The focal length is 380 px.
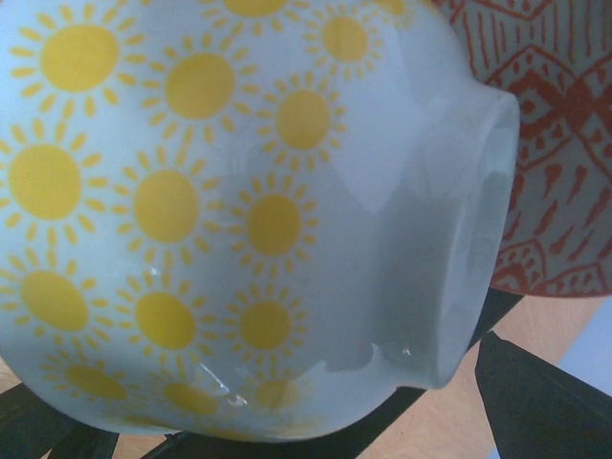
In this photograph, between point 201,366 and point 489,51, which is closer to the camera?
point 201,366

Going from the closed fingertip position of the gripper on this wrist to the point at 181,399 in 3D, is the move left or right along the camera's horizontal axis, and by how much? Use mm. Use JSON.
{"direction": "left", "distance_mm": 21}

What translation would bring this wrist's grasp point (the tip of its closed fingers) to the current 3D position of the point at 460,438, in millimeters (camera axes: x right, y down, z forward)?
(160, 183, 286)

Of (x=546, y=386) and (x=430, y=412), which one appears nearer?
(x=546, y=386)

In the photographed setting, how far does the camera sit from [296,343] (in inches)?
2.45

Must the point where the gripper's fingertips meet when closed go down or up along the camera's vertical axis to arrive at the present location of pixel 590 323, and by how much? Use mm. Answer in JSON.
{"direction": "down", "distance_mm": 104}

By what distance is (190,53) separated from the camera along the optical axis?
56 mm

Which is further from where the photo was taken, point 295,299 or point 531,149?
point 531,149

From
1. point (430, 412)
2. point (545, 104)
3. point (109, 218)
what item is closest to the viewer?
point (109, 218)

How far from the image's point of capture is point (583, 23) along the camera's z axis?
108 millimetres

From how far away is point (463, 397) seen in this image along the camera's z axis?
0.344m

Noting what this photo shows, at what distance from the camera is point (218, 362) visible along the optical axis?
2.40 inches

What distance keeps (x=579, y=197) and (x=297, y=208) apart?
0.362 ft

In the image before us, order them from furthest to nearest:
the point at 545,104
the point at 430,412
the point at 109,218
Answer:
1. the point at 430,412
2. the point at 545,104
3. the point at 109,218

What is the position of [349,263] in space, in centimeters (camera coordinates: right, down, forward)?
(0.8, 0.6, 6.2)

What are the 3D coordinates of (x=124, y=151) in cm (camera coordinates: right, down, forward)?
(-2.6, -1.1, 5.4)

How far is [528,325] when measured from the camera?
368 mm

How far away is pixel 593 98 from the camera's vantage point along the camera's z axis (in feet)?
0.378

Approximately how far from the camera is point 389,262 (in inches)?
2.56

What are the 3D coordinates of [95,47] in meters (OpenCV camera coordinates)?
(-0.030, -0.026, 0.054)

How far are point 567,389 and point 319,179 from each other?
0.185 feet

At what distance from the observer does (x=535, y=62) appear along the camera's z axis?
123mm

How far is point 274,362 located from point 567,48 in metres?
0.127

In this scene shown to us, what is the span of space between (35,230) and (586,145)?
0.149m

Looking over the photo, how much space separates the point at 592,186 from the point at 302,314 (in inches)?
4.41

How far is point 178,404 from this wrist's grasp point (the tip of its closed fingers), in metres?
0.038

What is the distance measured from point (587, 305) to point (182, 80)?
55.6 centimetres
